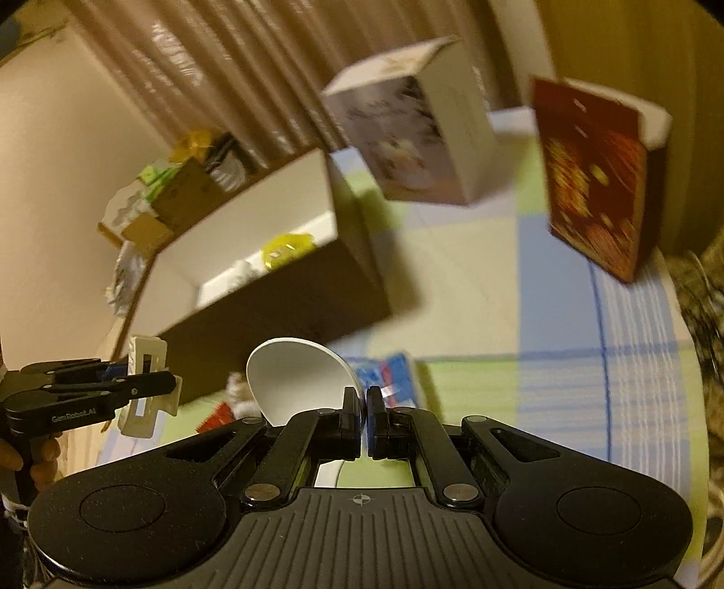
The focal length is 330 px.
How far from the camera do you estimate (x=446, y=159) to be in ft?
1.108

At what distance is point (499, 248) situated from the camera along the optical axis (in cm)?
33.1

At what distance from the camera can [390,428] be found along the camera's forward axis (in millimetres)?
97

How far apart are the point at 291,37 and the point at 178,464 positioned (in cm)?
157.2

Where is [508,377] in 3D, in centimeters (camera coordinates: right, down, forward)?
(12.1, 5.2, 25.5)

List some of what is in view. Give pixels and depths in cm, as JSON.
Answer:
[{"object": "white plastic spoon", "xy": [298, 376], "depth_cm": 15.6}]

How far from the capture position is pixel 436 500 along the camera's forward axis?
56mm

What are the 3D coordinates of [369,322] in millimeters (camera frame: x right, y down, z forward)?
(8, 9, 347)

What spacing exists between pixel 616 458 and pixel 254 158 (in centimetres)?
189.3

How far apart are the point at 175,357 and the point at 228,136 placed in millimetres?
1581

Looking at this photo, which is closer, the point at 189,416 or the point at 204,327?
the point at 204,327

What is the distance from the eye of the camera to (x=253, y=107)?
4.519ft

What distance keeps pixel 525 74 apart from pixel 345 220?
120.0cm

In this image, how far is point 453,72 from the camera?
11.82 inches

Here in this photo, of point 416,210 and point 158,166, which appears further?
point 158,166

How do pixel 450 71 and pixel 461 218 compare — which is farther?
pixel 461 218

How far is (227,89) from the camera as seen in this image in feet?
4.401

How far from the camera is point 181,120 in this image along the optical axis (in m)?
1.538
